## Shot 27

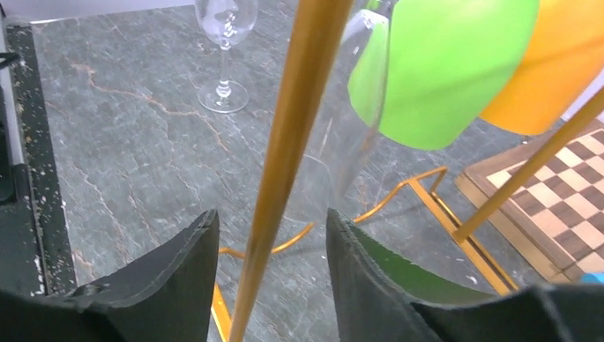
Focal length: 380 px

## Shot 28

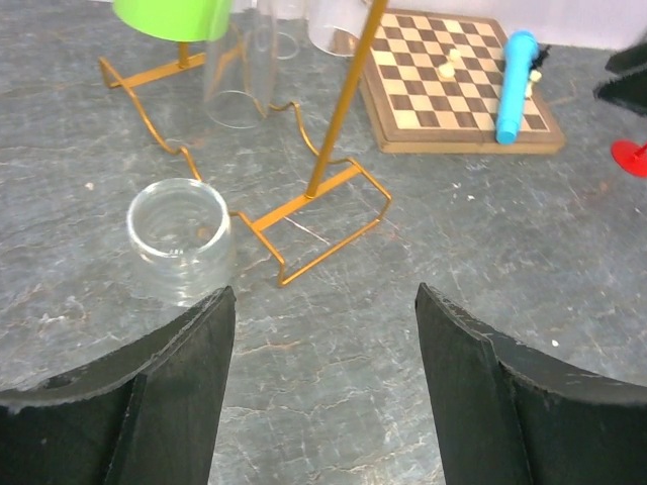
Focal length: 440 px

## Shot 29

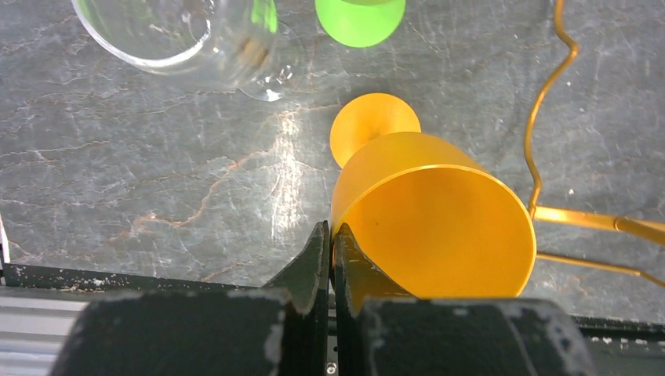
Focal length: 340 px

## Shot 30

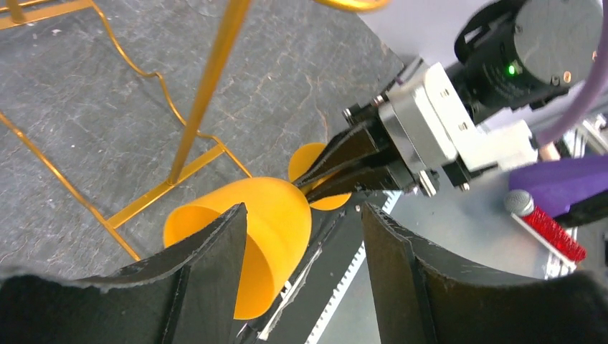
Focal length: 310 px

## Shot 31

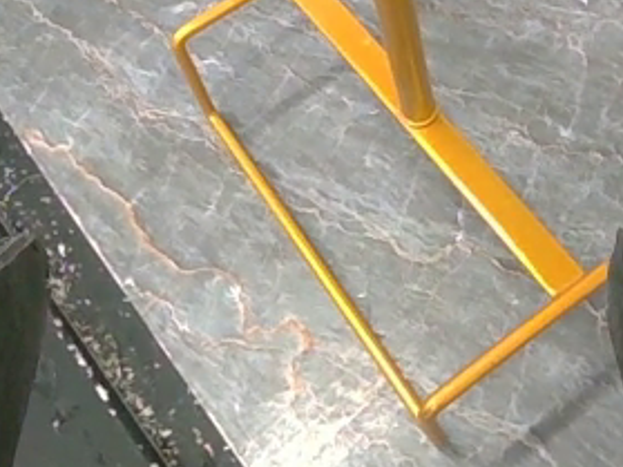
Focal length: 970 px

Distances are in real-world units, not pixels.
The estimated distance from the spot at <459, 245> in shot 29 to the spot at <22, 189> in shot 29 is 39cm.
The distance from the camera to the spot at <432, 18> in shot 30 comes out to 64cm.
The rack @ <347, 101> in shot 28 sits 36cm from the camera.
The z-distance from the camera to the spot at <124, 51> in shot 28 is 58cm.
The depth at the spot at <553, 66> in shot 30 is 17cm.
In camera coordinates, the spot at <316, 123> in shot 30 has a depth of 52cm.
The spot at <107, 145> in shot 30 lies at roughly 36cm from the camera.
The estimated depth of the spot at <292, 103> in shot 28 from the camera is 58cm.
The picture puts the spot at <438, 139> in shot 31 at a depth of 29cm.
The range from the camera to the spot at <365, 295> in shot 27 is 9cm.
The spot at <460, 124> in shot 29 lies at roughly 30cm from the camera.
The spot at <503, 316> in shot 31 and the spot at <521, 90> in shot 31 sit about 8cm from each other.
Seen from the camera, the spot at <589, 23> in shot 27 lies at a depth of 22cm.
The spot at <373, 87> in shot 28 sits 60cm from the camera.
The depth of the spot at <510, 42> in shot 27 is 20cm.
